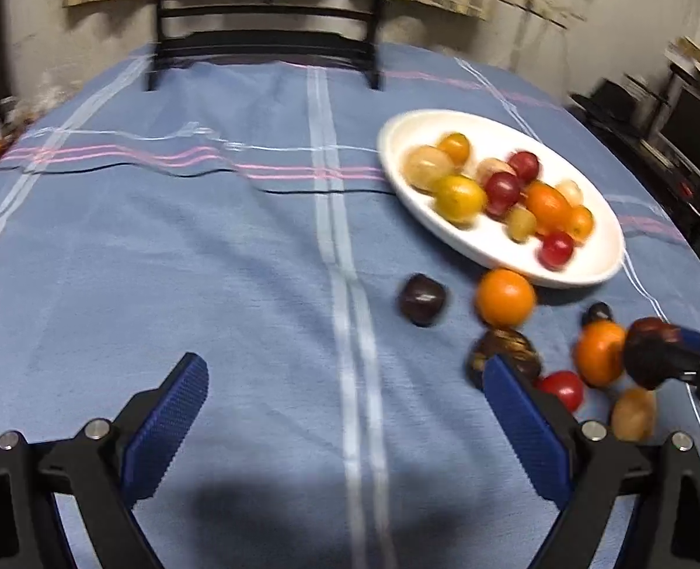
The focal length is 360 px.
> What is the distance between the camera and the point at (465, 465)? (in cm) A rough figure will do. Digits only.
16
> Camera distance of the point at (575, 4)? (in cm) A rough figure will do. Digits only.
83
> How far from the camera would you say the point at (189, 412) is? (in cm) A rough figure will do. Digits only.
10
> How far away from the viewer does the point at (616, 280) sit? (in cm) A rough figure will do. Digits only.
28
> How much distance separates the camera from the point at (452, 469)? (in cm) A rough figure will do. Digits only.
16
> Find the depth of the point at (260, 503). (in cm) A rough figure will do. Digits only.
14
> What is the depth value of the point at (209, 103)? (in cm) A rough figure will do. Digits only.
36
